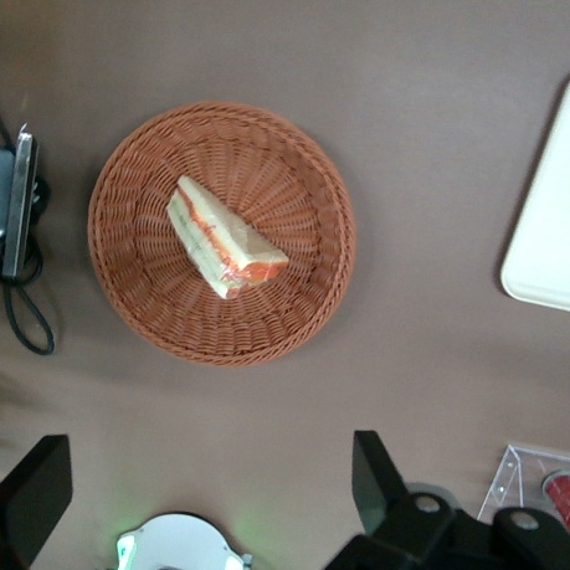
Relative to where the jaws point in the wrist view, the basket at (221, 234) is 4.3 cm up.
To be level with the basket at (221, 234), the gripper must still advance 32.2 cm.
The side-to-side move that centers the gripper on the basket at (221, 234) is 4.1 cm to the left.
